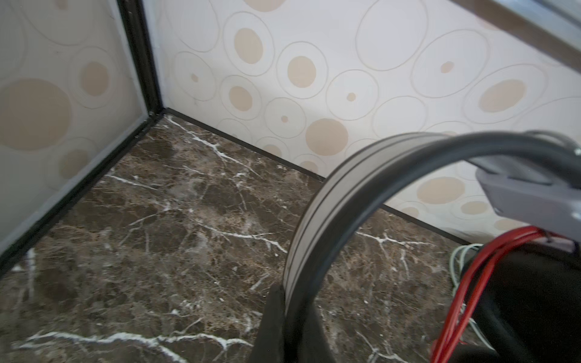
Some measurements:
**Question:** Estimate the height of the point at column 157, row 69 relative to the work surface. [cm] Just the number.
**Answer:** 7.5

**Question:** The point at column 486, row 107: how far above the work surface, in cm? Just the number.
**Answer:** 29.4

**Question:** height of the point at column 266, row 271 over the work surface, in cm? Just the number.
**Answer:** 0.0

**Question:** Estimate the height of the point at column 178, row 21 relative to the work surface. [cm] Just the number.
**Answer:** 19.0

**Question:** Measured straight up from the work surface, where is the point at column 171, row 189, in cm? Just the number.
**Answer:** 0.0

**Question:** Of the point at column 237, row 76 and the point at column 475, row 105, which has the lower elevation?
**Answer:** point at column 237, row 76

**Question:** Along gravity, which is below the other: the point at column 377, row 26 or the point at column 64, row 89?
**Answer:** point at column 64, row 89

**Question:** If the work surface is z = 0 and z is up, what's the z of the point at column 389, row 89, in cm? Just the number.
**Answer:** 24.8

